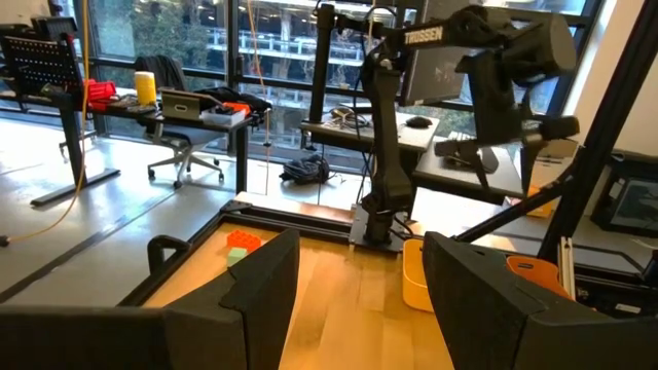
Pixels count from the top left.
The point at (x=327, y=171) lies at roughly 3.331 m from the camera.
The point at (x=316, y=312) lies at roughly 0.571 m from the camera.
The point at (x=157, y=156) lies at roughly 3.571 m from the camera.
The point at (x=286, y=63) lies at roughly 3.400 m from the camera.
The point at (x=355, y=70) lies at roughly 3.288 m from the camera.
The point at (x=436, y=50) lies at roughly 1.043 m from the camera.
